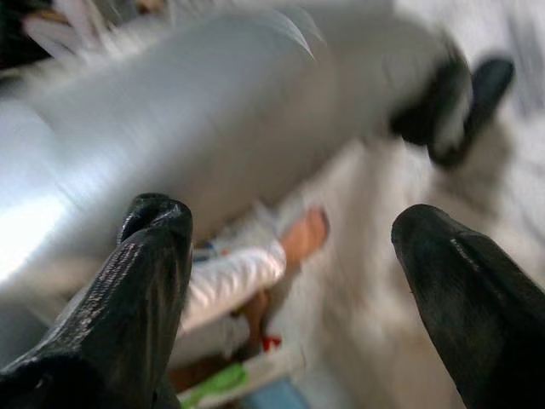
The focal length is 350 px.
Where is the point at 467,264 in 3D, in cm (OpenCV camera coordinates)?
(4.0, 1.3, 7.0)

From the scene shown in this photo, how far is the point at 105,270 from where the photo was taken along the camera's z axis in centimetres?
6.8

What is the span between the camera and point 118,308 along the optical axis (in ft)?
0.20

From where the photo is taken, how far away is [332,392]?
852 millimetres

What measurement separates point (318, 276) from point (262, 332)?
0.27 meters

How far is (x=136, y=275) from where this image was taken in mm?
67

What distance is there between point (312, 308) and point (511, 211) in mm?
500

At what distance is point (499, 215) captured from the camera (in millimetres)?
567

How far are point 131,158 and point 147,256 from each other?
0.04 metres

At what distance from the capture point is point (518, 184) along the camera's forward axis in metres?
0.55

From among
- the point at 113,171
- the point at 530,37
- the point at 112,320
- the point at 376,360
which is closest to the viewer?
the point at 112,320

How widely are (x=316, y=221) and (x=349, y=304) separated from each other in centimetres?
20.9

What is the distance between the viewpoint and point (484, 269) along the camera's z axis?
6.7 centimetres

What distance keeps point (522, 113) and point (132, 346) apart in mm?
650

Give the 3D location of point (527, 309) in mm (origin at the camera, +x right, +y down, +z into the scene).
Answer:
(43, 18, 58)

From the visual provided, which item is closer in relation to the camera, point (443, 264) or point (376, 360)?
point (443, 264)

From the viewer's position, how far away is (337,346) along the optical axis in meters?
0.84

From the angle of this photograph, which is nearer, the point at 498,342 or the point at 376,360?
the point at 498,342

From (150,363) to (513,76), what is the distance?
1.918 ft

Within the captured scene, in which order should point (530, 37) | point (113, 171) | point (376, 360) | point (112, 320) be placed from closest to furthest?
point (112, 320)
point (113, 171)
point (530, 37)
point (376, 360)

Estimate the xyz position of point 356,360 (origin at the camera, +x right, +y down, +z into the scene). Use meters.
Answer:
(0.198, 0.379, 0.817)

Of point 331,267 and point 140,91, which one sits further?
point 331,267

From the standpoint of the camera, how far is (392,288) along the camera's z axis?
73.0cm
